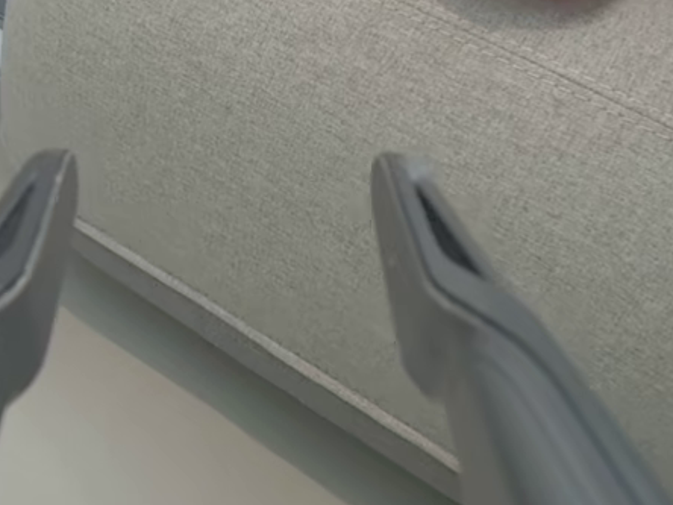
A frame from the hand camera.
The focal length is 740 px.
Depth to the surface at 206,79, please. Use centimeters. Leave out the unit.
34.2
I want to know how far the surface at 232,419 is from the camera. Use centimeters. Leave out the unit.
49.1
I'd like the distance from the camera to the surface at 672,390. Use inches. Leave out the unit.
13.1
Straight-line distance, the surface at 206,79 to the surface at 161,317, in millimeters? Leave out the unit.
233
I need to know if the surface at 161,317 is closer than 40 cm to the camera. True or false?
false
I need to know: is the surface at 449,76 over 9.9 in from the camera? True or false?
true
